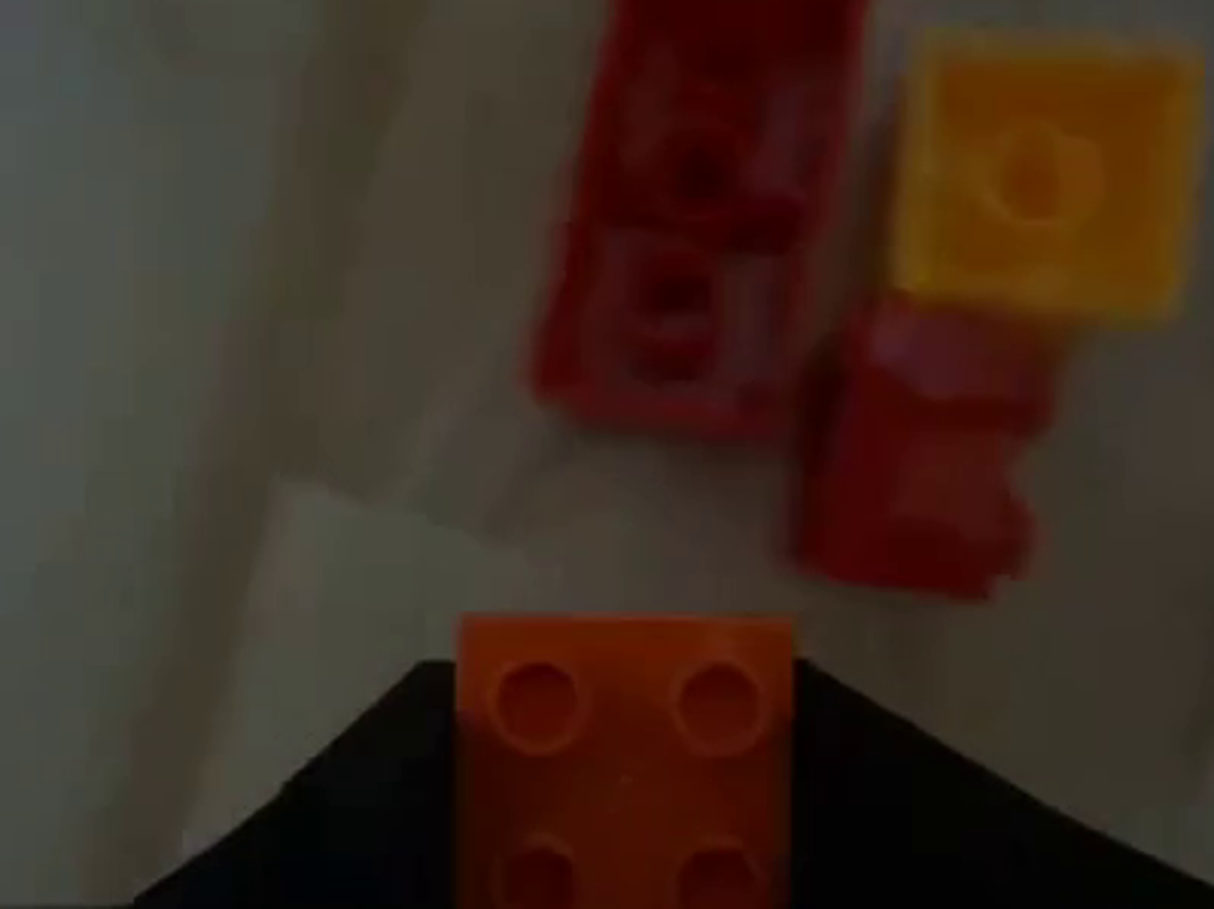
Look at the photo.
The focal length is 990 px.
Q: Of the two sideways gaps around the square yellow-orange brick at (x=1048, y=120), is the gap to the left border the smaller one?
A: no
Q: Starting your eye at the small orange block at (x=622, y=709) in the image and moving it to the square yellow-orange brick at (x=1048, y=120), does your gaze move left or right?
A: right
